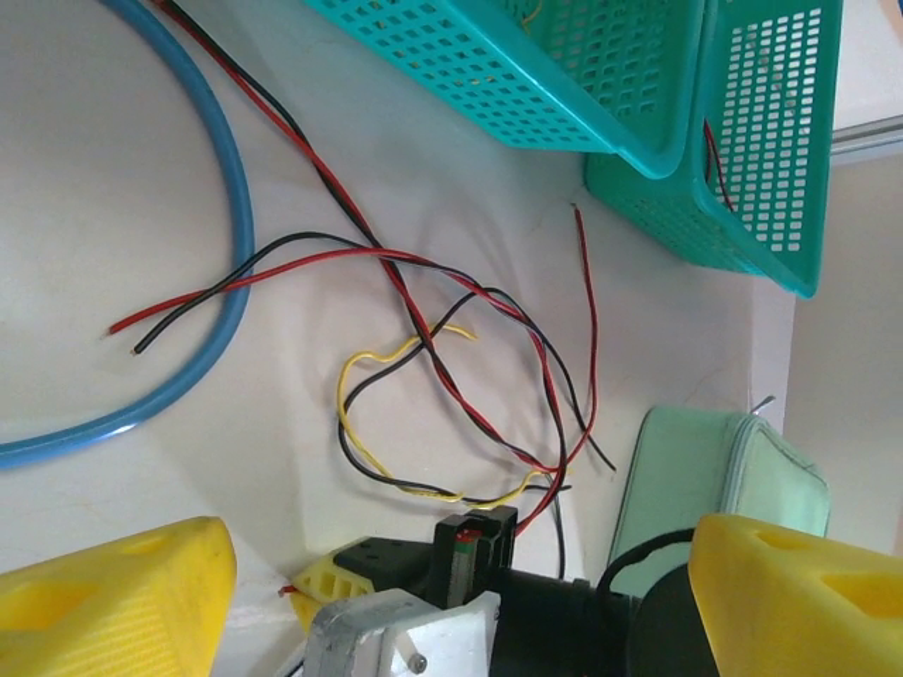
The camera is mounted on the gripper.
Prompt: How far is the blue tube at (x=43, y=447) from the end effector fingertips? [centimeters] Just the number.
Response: 18.7

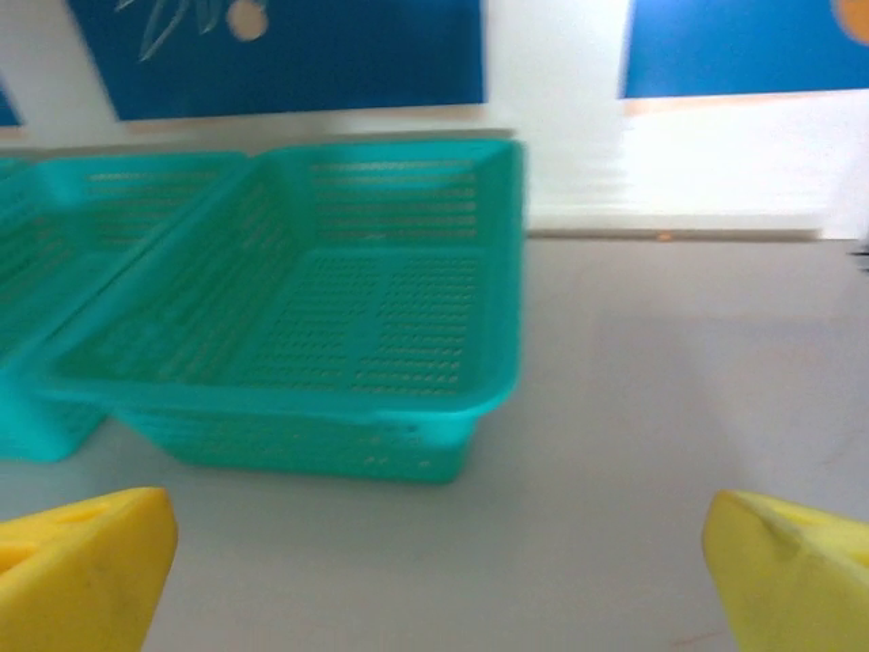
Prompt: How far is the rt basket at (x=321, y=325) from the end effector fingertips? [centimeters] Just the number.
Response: 38.1

